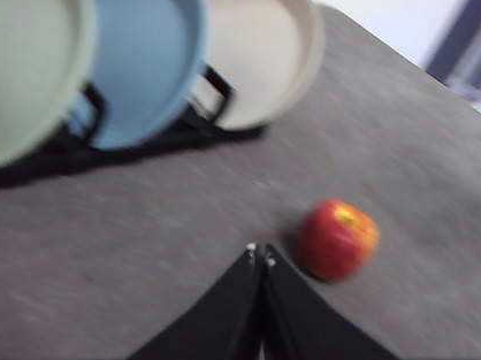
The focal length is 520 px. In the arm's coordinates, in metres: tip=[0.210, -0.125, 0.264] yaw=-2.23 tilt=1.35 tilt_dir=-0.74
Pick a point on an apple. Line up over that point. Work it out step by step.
Apple: at (337, 237)
Spot straight below the gripper: below the image
Gap right in the image ≈ 0.142 m
Gap up in the image ≈ 0.257 m
Image right, in the arm's axes = (cos(yaw), sin(yaw)) = (cos(-2.23), sin(-2.23)) = (-0.612, -0.790)
Image up, in the arm's axes = (-sin(yaw), cos(yaw)) = (0.790, -0.612)
Move = gap right × image right + gap up × image up = 0.142 × (-0.612, -0.790) + 0.257 × (0.790, -0.612) = (0.116, -0.269) m
New position = tip + move = (0.210, -0.125) + (0.116, -0.269) = (0.326, -0.394) m
Distance to move = √(0.116² + (-0.269)²) = 0.293 m
Lined up to begin with (within 0.02 m)? 0.293 ≥ 0.02, so no
